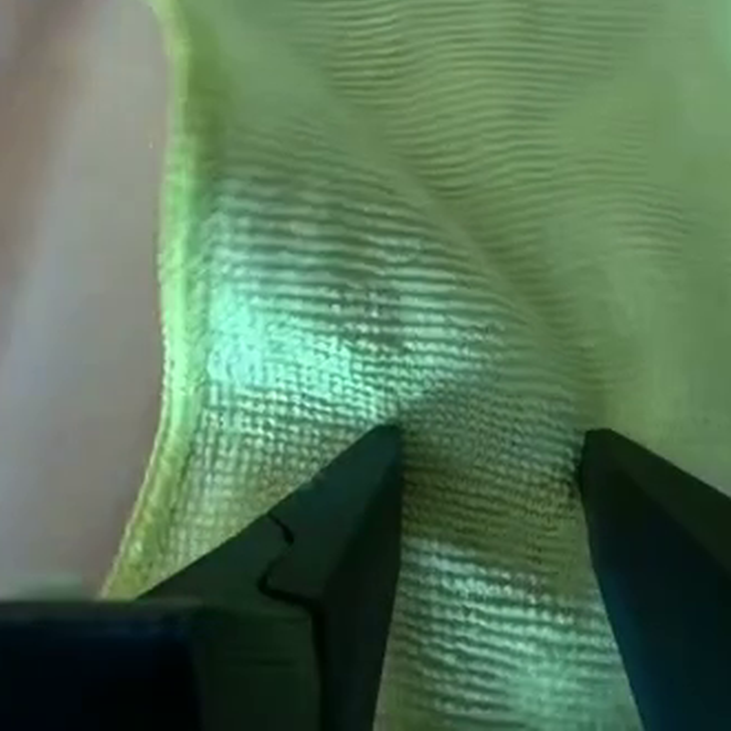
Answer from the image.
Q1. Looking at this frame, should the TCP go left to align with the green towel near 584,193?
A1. no

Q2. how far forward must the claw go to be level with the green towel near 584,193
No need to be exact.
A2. 3 cm

